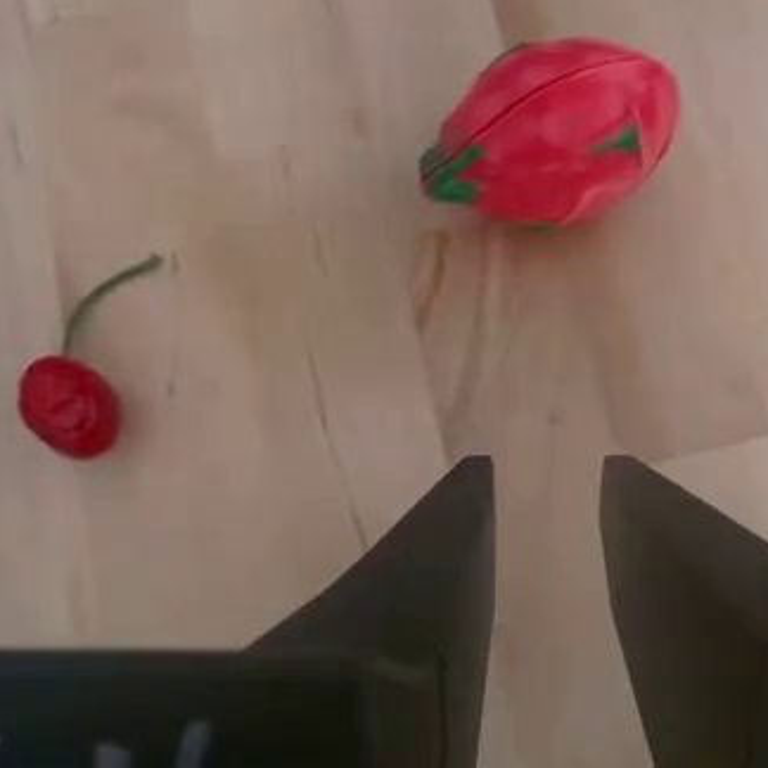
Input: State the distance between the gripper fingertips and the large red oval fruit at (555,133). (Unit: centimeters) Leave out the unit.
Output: 10.4
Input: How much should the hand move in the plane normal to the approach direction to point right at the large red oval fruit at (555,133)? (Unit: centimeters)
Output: right by 0.7, up by 3.9
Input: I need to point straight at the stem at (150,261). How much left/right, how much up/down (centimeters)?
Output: left by 10.3, up by 0.4
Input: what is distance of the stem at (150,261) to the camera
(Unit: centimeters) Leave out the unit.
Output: 21.3
